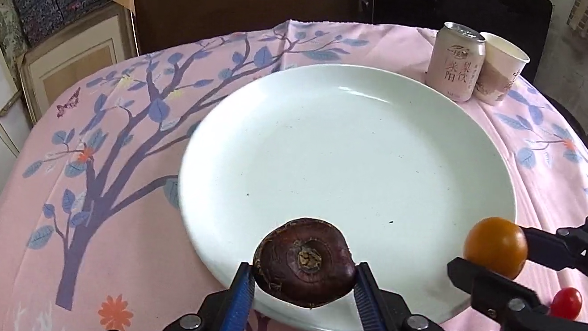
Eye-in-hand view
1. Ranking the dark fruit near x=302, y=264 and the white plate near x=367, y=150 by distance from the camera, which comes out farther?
In terms of distance to the camera, between the dark fruit near x=302, y=264 and the white plate near x=367, y=150 the larger belongs to the white plate.
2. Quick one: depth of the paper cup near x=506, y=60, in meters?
Seen from the camera, the paper cup near x=506, y=60 lies at a depth of 0.227m.
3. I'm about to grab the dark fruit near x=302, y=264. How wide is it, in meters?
The breadth of the dark fruit near x=302, y=264 is about 0.041m.
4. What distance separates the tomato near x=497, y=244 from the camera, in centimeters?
Measured from the camera, the tomato near x=497, y=244 is 10.9cm away.
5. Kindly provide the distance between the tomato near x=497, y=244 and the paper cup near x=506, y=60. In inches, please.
The tomato near x=497, y=244 and the paper cup near x=506, y=60 are 10.5in apart.
